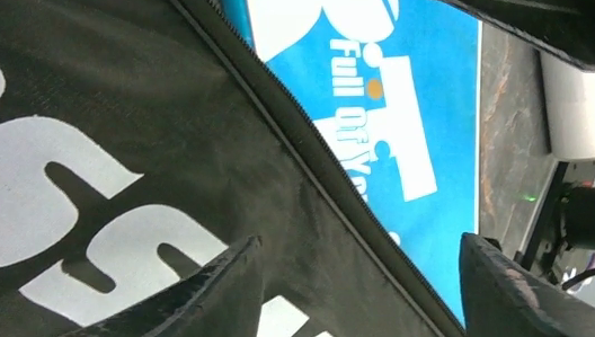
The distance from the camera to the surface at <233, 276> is 4.5 in.
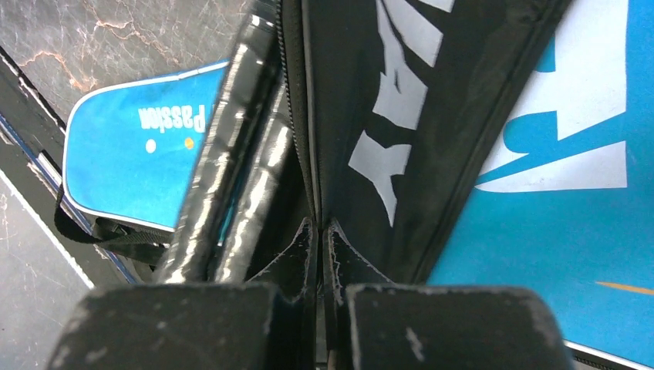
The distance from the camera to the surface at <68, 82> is 12.1 in.
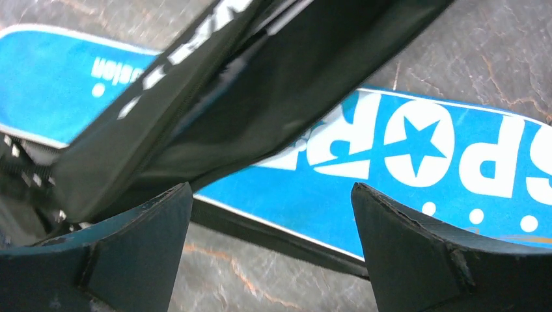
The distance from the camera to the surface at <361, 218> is 5.3 in.
